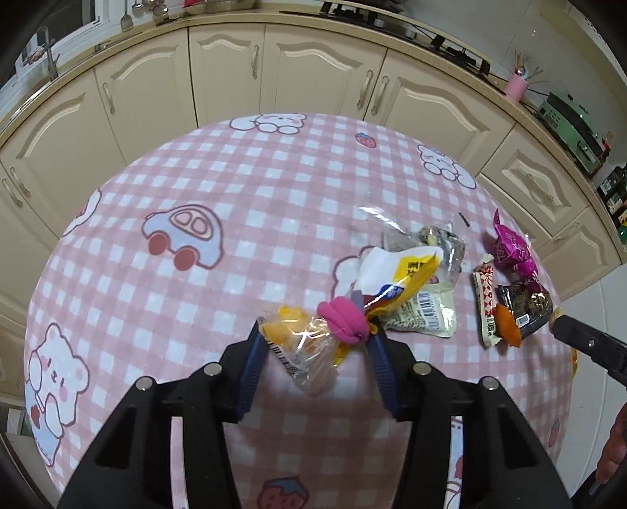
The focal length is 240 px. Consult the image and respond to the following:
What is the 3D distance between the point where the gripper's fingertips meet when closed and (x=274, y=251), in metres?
0.053

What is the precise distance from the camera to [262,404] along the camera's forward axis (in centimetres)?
10.8

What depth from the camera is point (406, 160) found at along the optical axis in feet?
0.726

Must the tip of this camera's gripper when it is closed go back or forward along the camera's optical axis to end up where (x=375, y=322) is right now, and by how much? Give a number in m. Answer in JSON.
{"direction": "back", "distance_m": 0.019}

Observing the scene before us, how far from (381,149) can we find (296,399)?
23.0 cm

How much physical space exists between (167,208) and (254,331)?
119 mm

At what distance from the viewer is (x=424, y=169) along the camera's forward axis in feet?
0.725

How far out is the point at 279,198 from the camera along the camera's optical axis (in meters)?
0.171

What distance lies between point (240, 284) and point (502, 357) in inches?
8.04

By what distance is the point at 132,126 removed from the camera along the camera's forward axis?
628 mm

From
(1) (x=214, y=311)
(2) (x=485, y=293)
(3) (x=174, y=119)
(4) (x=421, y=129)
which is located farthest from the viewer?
(3) (x=174, y=119)

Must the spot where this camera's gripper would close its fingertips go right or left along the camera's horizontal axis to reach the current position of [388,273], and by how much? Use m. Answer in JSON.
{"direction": "right", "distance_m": 0.038}

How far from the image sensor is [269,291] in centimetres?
13.8

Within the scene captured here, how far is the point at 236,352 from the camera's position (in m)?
0.090

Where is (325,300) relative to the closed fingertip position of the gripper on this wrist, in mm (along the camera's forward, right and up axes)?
(11, 6, 12)

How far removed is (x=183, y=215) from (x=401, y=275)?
147 mm

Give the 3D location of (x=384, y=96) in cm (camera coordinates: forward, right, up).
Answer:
(56.6, 20.0, 48.4)

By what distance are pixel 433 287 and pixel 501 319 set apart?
0.060m

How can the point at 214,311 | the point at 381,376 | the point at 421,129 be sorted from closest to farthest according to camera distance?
the point at 381,376, the point at 214,311, the point at 421,129

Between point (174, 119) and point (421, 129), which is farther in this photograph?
point (174, 119)

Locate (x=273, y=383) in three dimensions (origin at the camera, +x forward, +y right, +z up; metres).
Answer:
(0.115, -0.022, -0.064)

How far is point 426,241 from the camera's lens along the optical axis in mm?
156

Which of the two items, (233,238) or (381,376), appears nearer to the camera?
(381,376)

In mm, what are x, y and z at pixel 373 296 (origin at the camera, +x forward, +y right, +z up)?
(117, 28, -17)

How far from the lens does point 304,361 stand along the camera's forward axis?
4.29 inches

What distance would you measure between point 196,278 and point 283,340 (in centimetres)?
6.7

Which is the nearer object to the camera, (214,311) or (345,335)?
(345,335)
